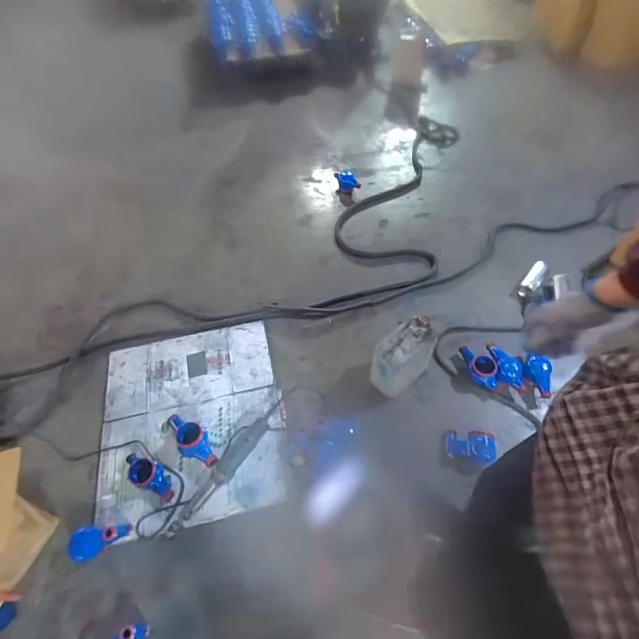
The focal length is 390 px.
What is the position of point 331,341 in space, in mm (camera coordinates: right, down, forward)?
(43, 81, 1410)

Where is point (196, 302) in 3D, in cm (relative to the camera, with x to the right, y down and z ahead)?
(-47.9, -6.8, 152.6)

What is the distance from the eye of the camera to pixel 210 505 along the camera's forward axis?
110.1cm

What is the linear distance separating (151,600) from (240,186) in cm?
150.5

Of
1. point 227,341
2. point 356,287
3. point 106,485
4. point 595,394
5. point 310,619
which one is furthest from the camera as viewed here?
point 356,287

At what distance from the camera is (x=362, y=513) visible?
1137mm

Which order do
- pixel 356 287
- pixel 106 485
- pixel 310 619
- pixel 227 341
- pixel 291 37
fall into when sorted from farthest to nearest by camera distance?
pixel 291 37, pixel 356 287, pixel 227 341, pixel 106 485, pixel 310 619

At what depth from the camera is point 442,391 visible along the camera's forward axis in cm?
128.8

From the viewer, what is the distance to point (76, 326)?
151.0 cm

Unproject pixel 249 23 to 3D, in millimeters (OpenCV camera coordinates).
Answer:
(-356, -1515, 2003)

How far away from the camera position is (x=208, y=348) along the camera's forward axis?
4.611ft

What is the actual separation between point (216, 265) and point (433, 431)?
101.7 centimetres

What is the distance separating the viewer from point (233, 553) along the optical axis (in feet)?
3.551

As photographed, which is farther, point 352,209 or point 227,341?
point 352,209

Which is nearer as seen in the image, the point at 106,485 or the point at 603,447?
the point at 603,447

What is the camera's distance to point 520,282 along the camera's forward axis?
146.7 cm

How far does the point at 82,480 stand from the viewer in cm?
116.0

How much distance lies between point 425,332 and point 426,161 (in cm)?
104.8

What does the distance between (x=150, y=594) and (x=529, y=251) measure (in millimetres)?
1712

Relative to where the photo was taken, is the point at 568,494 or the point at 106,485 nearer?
the point at 568,494

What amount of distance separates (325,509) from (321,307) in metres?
0.686

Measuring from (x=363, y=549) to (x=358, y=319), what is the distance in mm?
736

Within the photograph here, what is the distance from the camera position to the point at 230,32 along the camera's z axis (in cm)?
206.2
